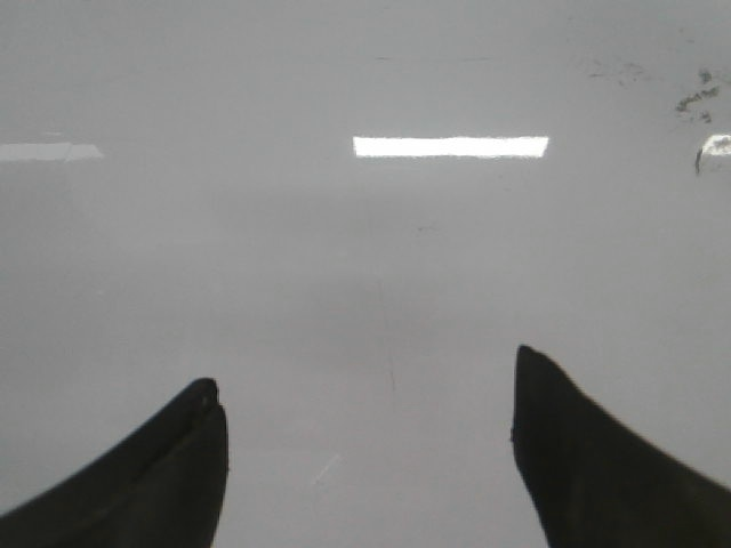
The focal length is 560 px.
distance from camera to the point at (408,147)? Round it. 33 centimetres
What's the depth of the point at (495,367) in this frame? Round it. 32 centimetres
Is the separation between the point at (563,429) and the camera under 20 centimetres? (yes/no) Yes
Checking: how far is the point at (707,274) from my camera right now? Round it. 32 centimetres
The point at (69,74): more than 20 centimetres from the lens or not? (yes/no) Yes
